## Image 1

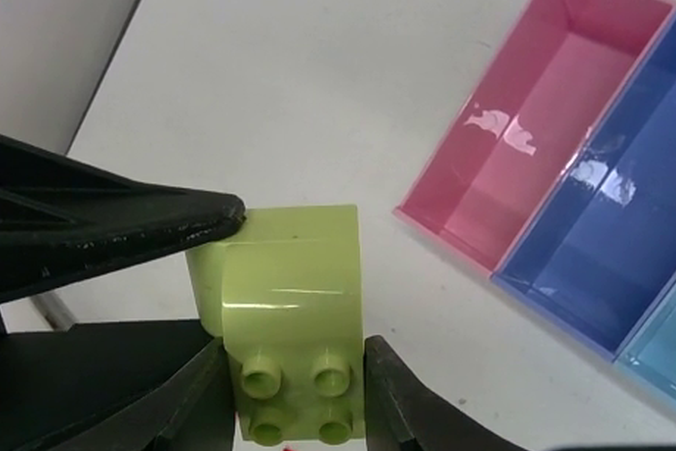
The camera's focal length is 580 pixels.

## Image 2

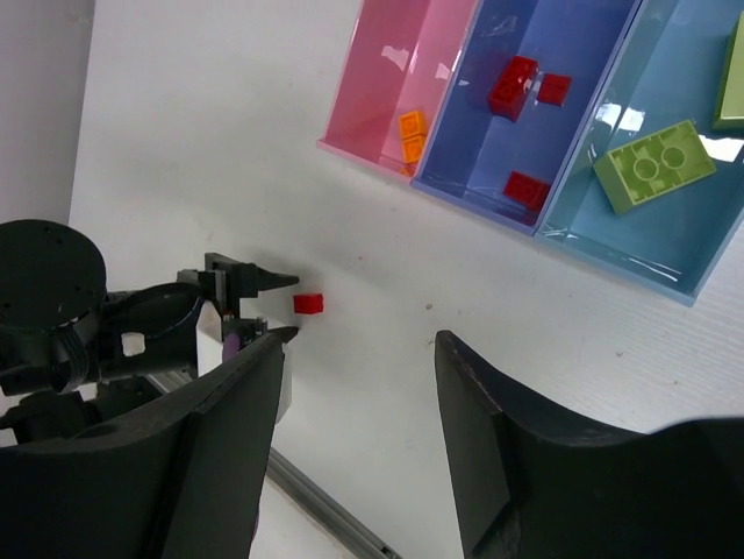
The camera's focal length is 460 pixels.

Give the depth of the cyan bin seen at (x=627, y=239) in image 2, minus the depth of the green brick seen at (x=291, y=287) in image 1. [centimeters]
13.4 cm

